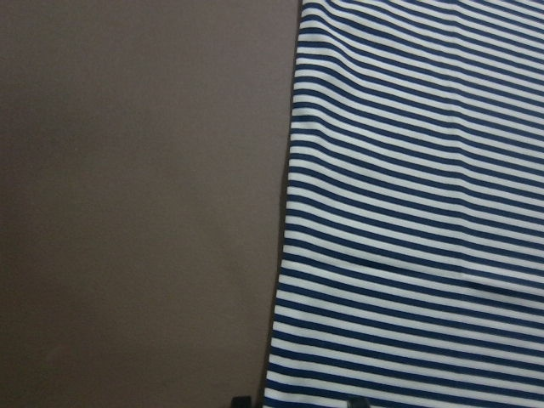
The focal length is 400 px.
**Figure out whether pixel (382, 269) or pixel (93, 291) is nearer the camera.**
It's pixel (93, 291).

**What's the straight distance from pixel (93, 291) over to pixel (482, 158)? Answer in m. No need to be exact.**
0.20 meters

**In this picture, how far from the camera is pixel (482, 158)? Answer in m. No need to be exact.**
About 0.21 meters from the camera.

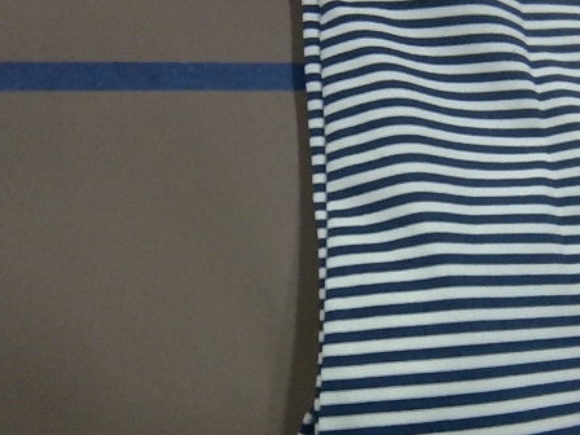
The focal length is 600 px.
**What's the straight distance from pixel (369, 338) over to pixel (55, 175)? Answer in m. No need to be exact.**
0.11 meters

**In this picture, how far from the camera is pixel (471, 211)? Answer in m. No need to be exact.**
About 0.19 meters from the camera.

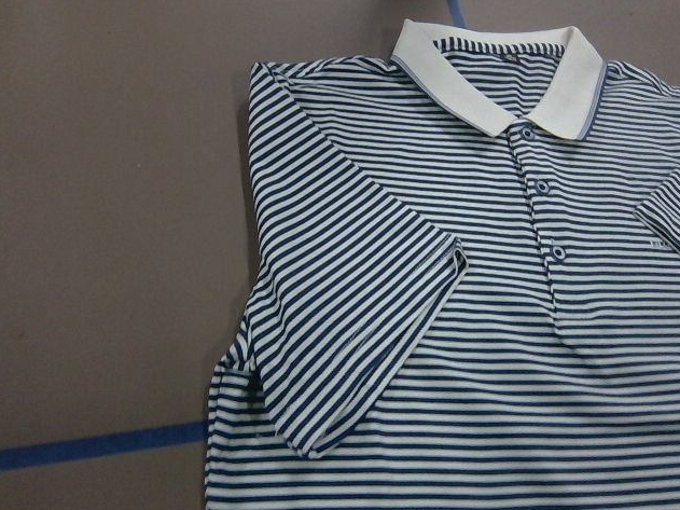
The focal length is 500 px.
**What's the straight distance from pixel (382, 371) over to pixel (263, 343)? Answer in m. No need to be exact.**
0.07 meters

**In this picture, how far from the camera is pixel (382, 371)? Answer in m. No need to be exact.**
About 0.27 meters from the camera.

